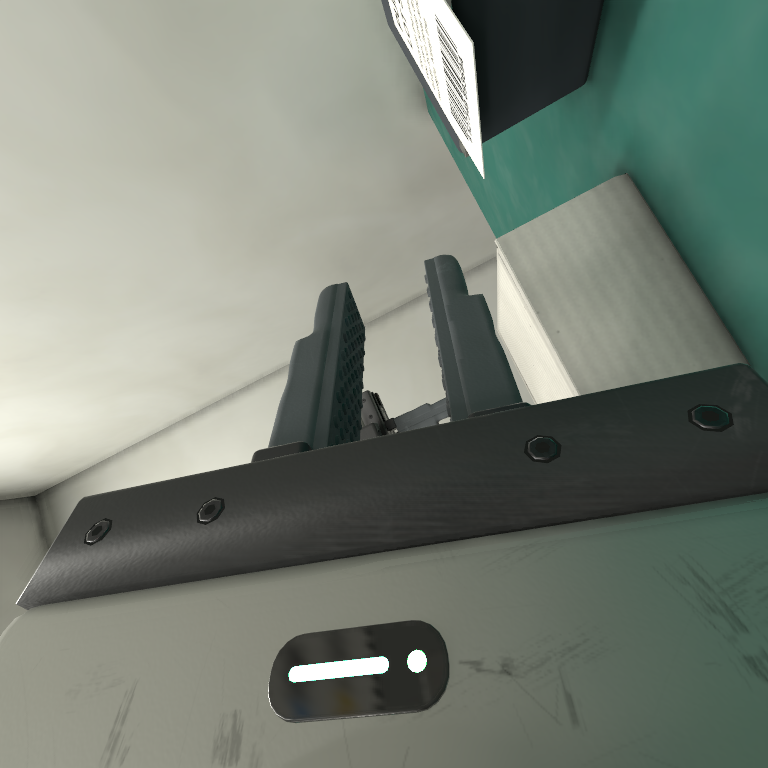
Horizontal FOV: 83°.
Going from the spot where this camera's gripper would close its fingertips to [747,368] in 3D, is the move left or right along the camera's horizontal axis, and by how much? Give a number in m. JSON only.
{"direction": "right", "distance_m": 0.046}

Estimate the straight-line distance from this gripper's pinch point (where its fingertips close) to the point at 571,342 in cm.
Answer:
12.8

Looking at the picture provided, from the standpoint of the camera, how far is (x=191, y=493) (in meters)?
0.072

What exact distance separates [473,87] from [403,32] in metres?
0.105

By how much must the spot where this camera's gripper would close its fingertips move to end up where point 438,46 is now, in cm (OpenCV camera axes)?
(2.0, -11.2, 3.4)

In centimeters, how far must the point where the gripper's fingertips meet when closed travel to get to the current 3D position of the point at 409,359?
129.4

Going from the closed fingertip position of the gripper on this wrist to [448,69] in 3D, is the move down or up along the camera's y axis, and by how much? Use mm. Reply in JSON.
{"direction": "up", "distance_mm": 104}

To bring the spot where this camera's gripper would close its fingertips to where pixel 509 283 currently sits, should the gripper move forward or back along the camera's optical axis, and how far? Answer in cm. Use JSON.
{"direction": "forward", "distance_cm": 11.8}

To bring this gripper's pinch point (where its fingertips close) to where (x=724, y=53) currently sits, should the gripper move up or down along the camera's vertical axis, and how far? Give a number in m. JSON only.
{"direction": "up", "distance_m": 0.082}

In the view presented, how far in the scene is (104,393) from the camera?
117.7 centimetres

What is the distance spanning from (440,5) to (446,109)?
6.6 centimetres

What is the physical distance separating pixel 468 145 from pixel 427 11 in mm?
57

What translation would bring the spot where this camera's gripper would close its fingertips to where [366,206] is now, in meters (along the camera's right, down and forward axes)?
(-0.038, -0.328, 0.730)

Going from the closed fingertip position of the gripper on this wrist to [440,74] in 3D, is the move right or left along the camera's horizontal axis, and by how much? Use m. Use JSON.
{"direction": "right", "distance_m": 0.023}

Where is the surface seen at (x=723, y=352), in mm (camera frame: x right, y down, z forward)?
(168, -16, 215)

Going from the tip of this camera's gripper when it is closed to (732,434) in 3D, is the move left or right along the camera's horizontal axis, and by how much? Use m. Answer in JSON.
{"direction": "right", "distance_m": 0.039}

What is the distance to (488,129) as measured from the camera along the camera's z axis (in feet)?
0.769

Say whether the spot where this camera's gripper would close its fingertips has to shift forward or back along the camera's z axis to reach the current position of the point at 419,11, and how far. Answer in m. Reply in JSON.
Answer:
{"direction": "forward", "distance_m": 0.037}

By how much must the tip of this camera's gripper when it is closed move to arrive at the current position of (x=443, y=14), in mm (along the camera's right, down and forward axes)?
(19, -105, 9)

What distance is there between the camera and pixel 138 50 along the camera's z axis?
18.24 inches
